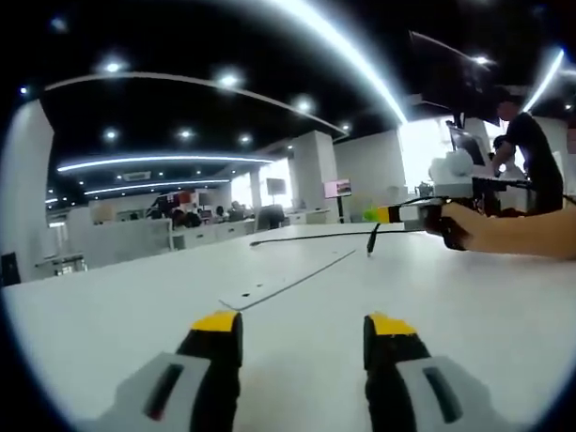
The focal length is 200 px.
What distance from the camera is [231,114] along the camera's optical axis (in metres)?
3.376

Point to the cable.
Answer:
(303,238)

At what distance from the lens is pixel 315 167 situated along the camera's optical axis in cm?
414.1

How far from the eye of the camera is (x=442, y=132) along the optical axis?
2990 mm

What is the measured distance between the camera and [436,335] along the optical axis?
0.101 metres

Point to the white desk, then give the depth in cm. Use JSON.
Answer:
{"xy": [293, 308], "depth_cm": 20.5}

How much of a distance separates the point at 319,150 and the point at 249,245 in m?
3.840

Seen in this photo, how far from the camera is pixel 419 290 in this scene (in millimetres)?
181

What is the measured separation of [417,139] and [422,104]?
84.8 centimetres

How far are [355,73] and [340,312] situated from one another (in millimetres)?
3373

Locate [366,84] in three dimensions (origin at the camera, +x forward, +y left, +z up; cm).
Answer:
(265.4, -131.5, 228.9)

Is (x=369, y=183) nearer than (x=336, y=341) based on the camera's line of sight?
No

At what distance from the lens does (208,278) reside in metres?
0.339

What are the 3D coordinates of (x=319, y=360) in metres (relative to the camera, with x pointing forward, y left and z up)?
(0.116, -0.022, -0.106)

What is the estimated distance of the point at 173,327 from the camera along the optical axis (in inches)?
6.63

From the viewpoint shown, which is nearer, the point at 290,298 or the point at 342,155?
the point at 290,298

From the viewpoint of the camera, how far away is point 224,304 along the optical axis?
0.229 m

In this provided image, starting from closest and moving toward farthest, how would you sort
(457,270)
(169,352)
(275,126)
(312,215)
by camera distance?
(169,352) < (457,270) < (312,215) < (275,126)

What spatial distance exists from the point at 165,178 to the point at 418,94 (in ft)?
22.178
